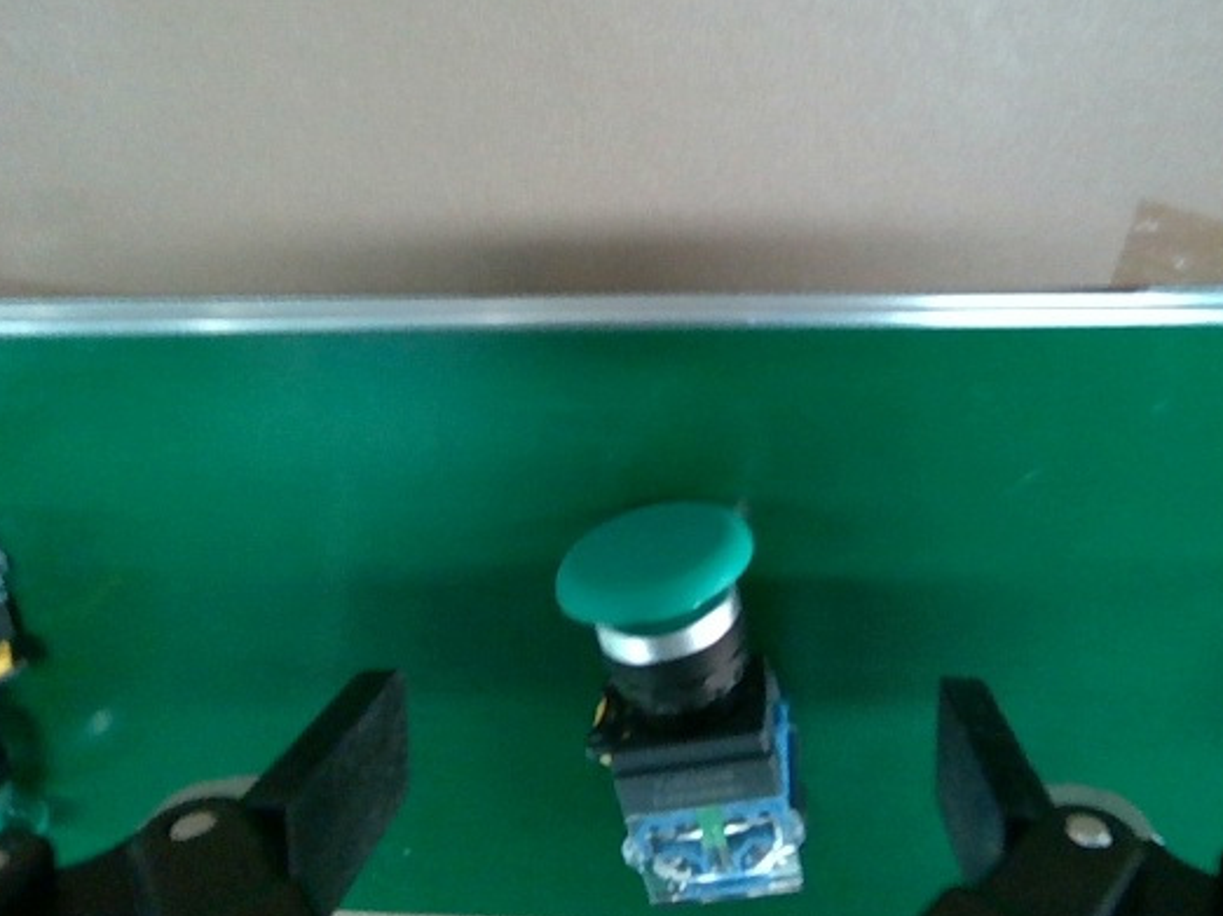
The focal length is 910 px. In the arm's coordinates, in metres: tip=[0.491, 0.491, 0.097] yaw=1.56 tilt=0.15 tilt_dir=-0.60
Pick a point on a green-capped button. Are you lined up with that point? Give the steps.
Green-capped button: at (647, 568)
Spot straight below the gripper: (690, 651)
Gap right in the image ≈ -0.009 m
Gap up in the image ≈ 0.016 m
Image right, in the arm's axes = (cos(yaw), sin(yaw)) = (cos(1.56), sin(1.56)) = (0.011, 1.000)
Image up, in the arm's axes = (-sin(yaw), cos(yaw)) = (-1.000, 0.011)
Move = gap right · image right + gap up · image up = -0.009 · (0.011, 1.000) + 0.016 · (-1.000, 0.011) = (-0.016, -0.009) m
New position = tip + move = (0.491, 0.491) + (-0.016, -0.009) = (0.475, 0.482) m
Length of the move = √((-0.016)² + (-0.009)²) = 0.018 m
Lined up (within 0.02 m)? 0.018 < 0.02, so yes
